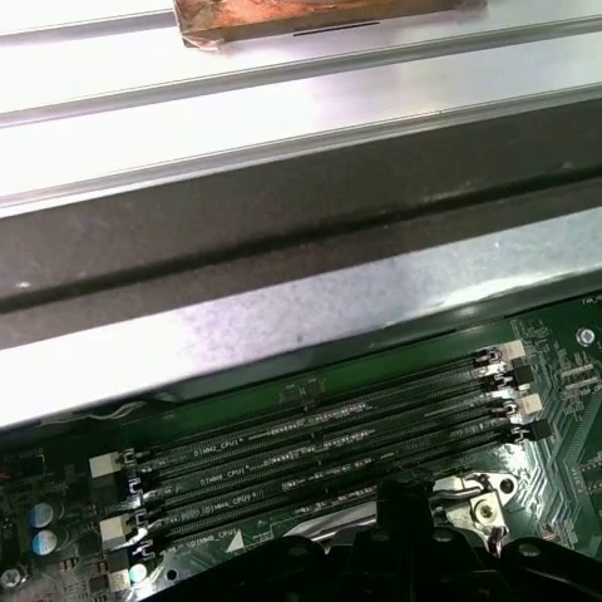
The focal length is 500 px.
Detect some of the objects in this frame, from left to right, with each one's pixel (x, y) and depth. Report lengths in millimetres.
- metal screw: [10, 578], 169 mm
- black memory slot: [222, 478], 182 mm
- black memory slot: [274, 425], 188 mm
- black memory slot: [325, 422], 190 mm
- metal screw: [443, 536], 112 mm
- black memory slot: [469, 437], 194 mm
- metal screw: [484, 513], 186 mm
- metal screw: [526, 549], 105 mm
- metal screw: [585, 336], 210 mm

